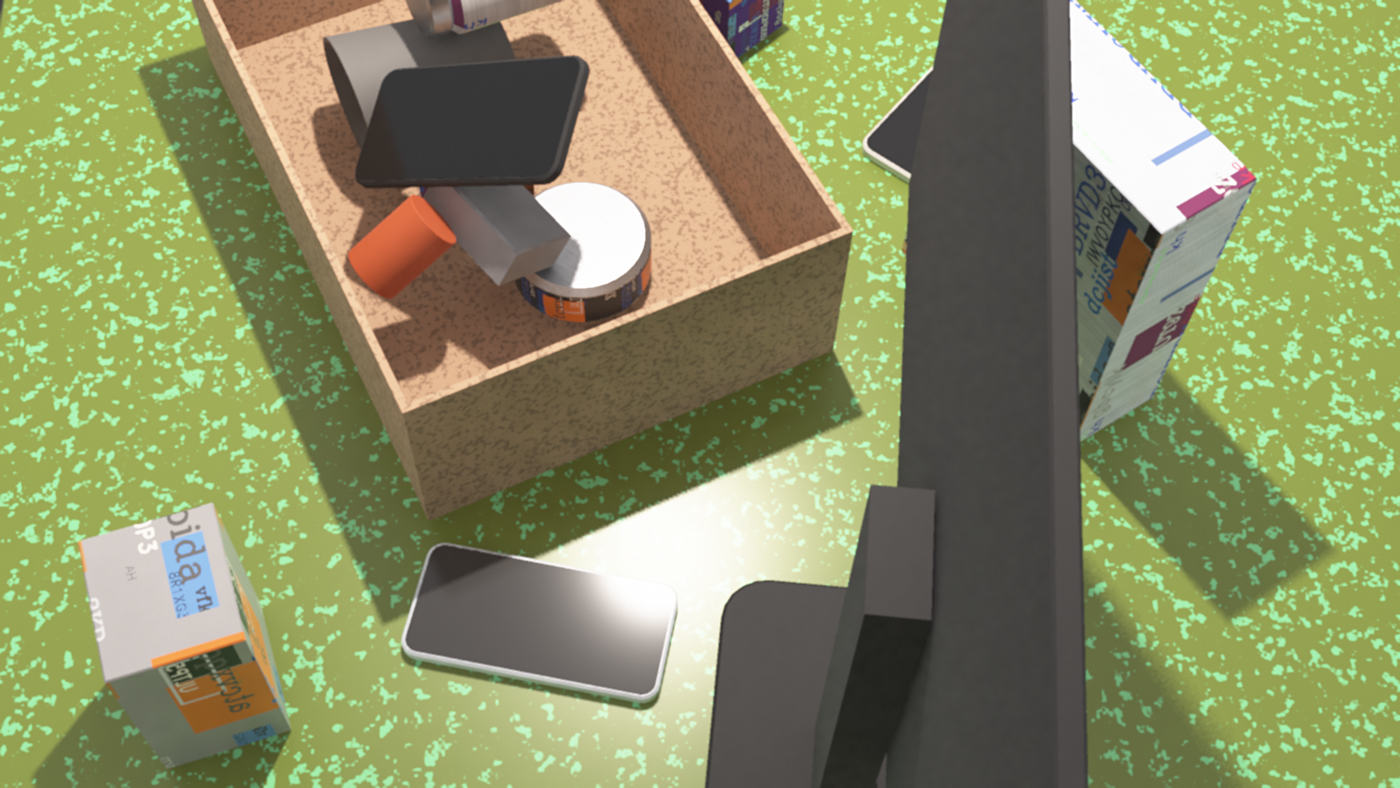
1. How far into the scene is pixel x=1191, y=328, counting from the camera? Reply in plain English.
Measured from the camera, pixel x=1191, y=328 is 41.5 inches away.
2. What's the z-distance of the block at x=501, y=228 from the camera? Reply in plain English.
Along the camera's viewing axis, the block at x=501, y=228 is 38.4 inches out.
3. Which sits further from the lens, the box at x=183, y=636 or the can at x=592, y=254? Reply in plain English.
When the can at x=592, y=254 and the box at x=183, y=636 are compared by camera distance, the farther is the can.
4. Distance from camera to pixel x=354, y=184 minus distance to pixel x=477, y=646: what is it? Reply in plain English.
In this image, pixel x=354, y=184 is behind pixel x=477, y=646 by roughly 6.4 inches.
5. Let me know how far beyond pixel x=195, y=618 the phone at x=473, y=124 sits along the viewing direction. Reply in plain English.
From the viewpoint, the phone at x=473, y=124 is farther than pixel x=195, y=618 by approximately 6.1 inches.
